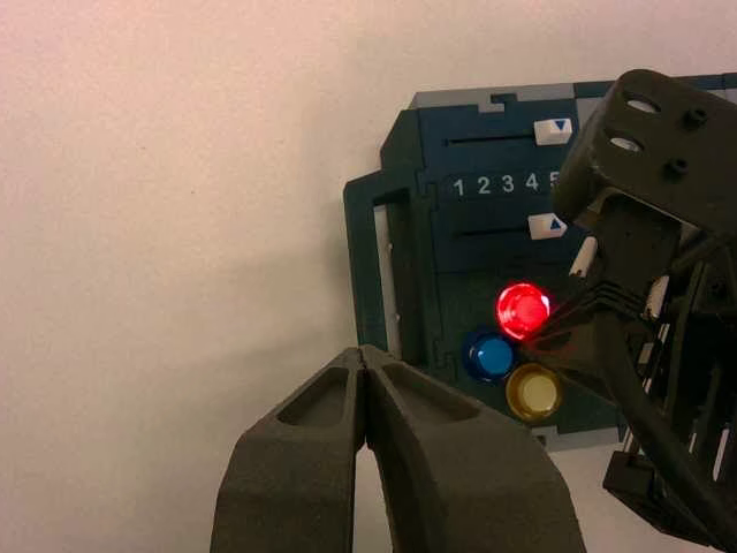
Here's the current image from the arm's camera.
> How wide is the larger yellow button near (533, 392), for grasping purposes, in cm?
3.0cm
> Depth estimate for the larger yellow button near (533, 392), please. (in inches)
11.1in
